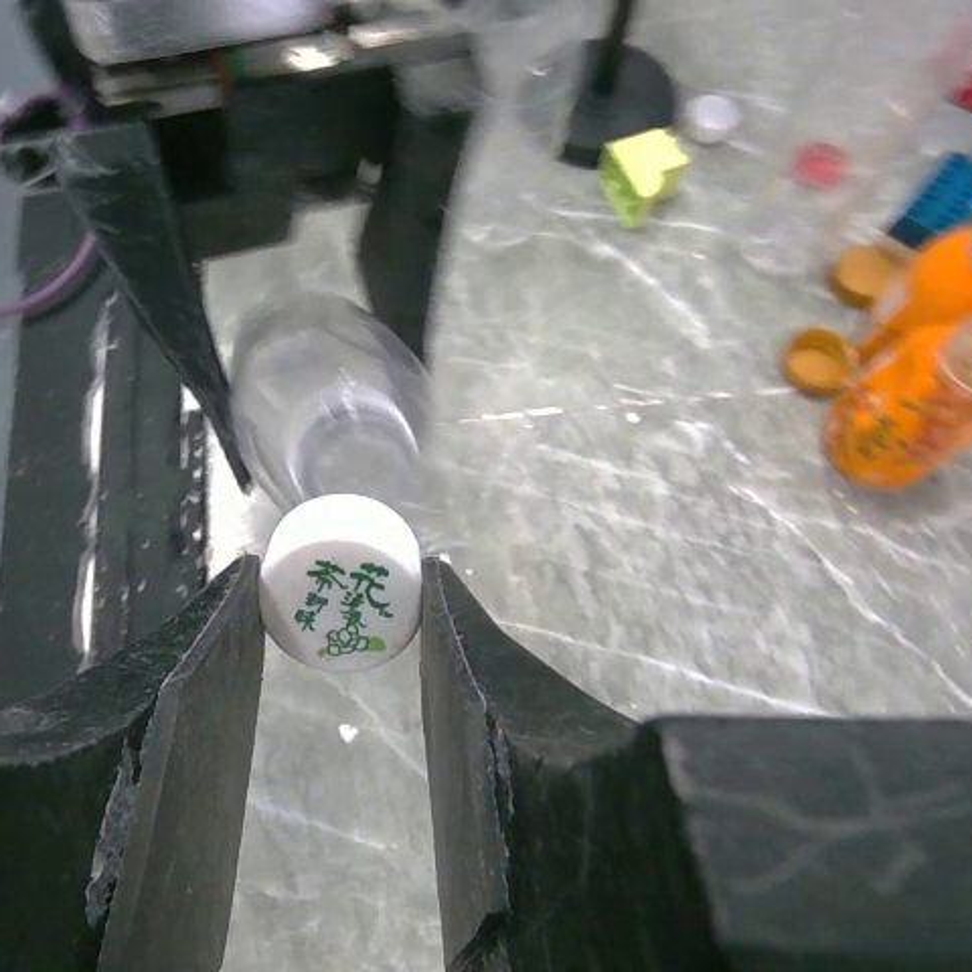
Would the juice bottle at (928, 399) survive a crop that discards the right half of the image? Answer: no
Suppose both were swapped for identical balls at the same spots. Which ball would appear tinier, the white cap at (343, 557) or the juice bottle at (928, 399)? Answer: the juice bottle
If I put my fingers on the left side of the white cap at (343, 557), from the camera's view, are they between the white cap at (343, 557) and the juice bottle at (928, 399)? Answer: no
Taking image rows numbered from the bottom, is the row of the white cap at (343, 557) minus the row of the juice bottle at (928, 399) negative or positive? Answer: negative
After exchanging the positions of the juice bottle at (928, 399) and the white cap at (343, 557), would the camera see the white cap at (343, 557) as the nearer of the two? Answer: no
